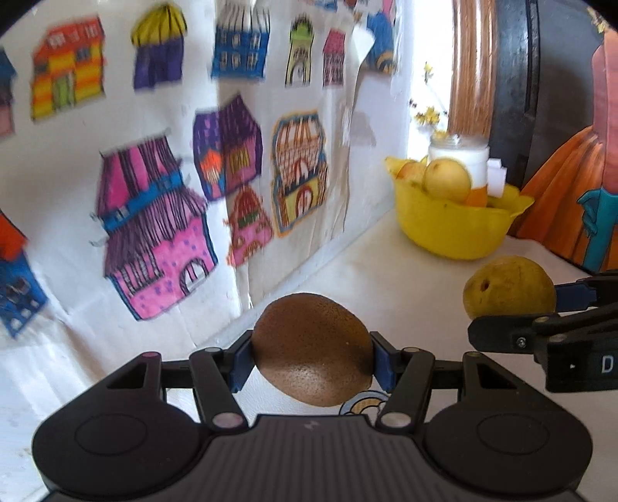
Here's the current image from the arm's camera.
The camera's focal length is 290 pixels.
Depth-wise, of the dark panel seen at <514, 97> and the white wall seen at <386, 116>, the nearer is the white wall.
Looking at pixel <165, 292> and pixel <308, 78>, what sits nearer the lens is pixel <165, 292>.
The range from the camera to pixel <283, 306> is 128 millimeters.
